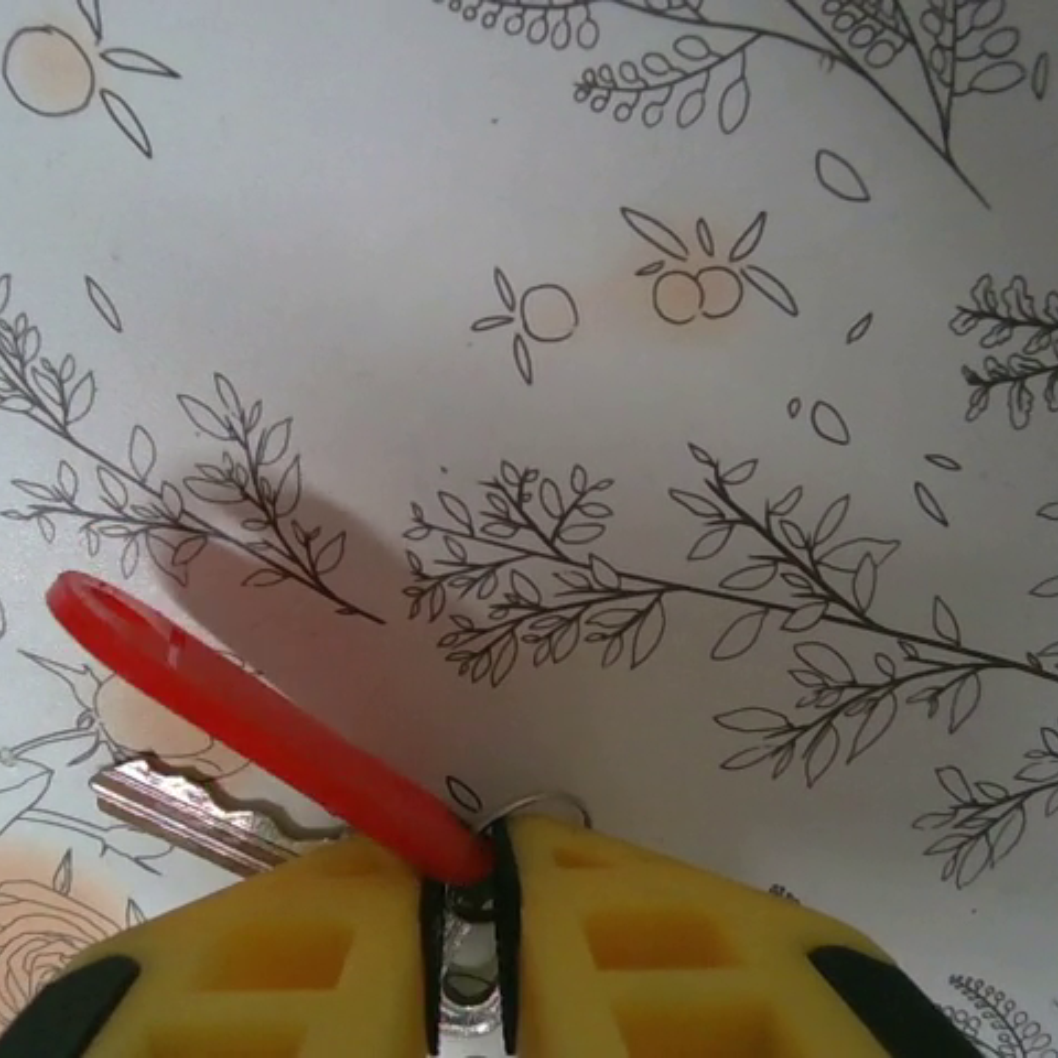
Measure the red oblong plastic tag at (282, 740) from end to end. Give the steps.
Actual size ≈ 5.1 cm
Endpoints: (53, 587), (486, 876)
Size in pixels = √((486 - 53)² + (876 - 587)²) = 521 px
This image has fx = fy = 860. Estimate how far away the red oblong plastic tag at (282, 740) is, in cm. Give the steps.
Depth = focal length · actual size / size in pixels = 860 · 5.1 / 521 = 8.4 cm
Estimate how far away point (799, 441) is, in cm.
8.8
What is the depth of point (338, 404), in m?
0.087
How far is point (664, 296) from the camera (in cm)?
8.4
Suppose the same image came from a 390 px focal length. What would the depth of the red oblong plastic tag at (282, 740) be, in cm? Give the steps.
Depth = focal length · actual size / size in pixels = 390 · 5.1 / 521 = 3.8 cm
